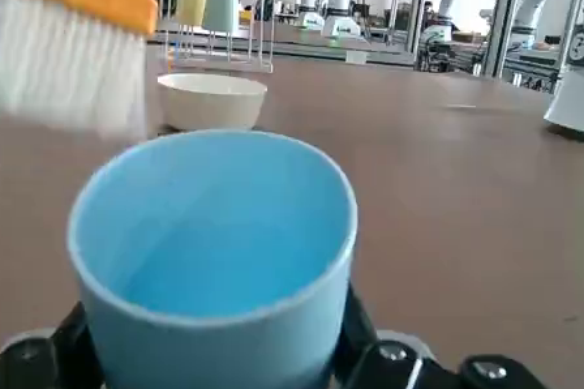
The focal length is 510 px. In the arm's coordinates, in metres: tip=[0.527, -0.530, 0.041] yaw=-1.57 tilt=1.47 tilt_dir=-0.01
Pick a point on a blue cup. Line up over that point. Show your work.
Blue cup: pixel (215, 274)
Spot straight below the gripper: (227, 295)
Offset right in the image ≈ -0.004 m
Offset up in the image ≈ -0.004 m
Image right, in the arm's axes = (cos(yaw), sin(yaw)) = (cos(-1.57), sin(-1.57)) = (0.001, -1.000)
Image up, in the arm's axes = (-sin(yaw), cos(yaw)) = (1.000, 0.001)
Move = offset right × image right + offset up × image up = -0.004 × (0.001, -1.000) + (-0.004) × (1.000, 0.001) = (-0.004, 0.004) m
Goal = tip + move = (0.527, -0.530) + (-0.004, 0.004) = (0.523, -0.526) m
Distance to move = √((-0.004)² + 0.004²) = 0.006 m
Lined up to begin with (within 0.02 m)? 0.006 < 0.02, so yes
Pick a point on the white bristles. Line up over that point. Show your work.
White bristles: pixel (64, 65)
Spot straight below the gripper: (227, 295)
Offset right in the image ≈ -0.066 m
Offset up in the image ≈ 0.042 m
Image right, in the arm's axes = (cos(yaw), sin(yaw)) = (cos(-1.57), sin(-1.57)) = (0.001, -1.000)
Image up, in the arm's axes = (-sin(yaw), cos(yaw)) = (1.000, 0.001)
Move = offset right × image right + offset up × image up = -0.066 × (0.001, -1.000) + 0.042 × (1.000, 0.001) = (0.042, 0.066) m
Goal = tip + move = (0.527, -0.530) + (0.042, 0.066) = (0.569, -0.464) m
Distance to move = √(0.042² + 0.066²) = 0.078 m
Lined up to begin with (within 0.02 m)? 0.078 ≥ 0.02, so no
